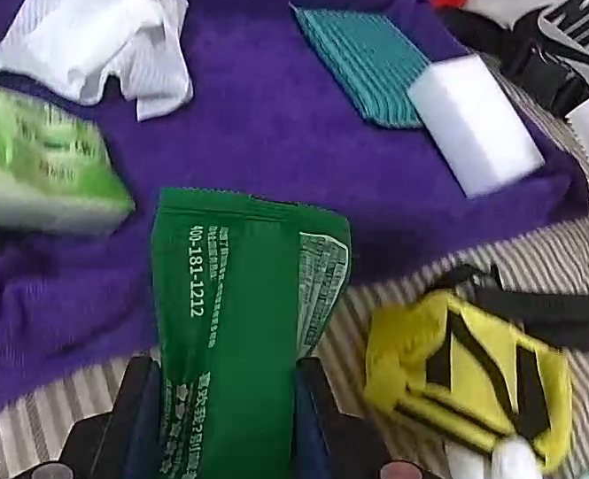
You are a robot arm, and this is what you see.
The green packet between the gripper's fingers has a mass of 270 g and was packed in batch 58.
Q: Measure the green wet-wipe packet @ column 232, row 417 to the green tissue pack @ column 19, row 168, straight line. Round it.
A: ~12 centimeters.
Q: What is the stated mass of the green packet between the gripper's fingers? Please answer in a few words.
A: 270 g
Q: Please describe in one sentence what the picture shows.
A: A gripper is positioned at a green printed packet, with a purple towel, a white block, a teal textured item, a yellow and black item and other objects around it on a striped surface.
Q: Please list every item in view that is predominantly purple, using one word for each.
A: Towel
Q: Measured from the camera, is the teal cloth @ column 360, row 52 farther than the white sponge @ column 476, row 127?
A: Yes.
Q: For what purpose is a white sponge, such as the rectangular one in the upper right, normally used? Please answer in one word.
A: Cleaning
